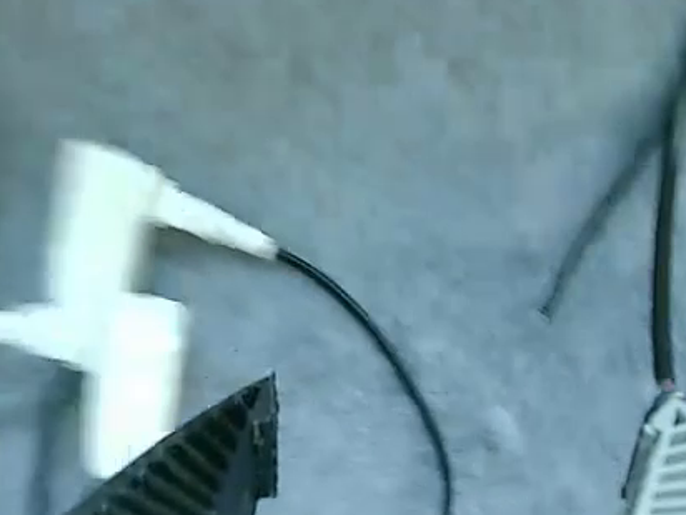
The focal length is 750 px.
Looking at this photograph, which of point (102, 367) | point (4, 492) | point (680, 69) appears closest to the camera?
point (102, 367)

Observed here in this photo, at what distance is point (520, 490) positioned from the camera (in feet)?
0.751

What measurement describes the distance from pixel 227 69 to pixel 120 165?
47 mm

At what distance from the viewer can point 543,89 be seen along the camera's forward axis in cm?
22.2

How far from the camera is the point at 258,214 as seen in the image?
0.760 ft

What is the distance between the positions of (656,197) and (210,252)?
0.436 feet

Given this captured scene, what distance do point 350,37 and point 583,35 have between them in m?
0.066

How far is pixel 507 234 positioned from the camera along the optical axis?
0.741 ft

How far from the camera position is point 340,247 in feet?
0.755

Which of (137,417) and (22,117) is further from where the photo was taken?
(22,117)

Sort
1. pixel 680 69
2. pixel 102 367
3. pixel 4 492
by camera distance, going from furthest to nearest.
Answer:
1. pixel 4 492
2. pixel 680 69
3. pixel 102 367

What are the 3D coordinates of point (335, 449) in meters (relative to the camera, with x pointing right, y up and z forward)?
(-0.002, -0.060, 0.233)

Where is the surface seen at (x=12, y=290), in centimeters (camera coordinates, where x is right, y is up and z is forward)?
(-10.8, -1.1, 24.1)

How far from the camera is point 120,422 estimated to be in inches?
7.73

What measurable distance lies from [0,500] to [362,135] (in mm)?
169

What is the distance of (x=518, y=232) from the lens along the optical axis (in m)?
0.225

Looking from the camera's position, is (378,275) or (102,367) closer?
(102,367)

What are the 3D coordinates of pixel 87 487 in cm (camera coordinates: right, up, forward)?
(-8.5, -7.6, 24.2)

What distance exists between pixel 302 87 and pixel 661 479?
160mm

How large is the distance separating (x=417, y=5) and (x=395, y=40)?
11mm

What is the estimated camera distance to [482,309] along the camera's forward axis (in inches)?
8.96

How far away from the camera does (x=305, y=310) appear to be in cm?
23.2

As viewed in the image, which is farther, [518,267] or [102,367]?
[518,267]
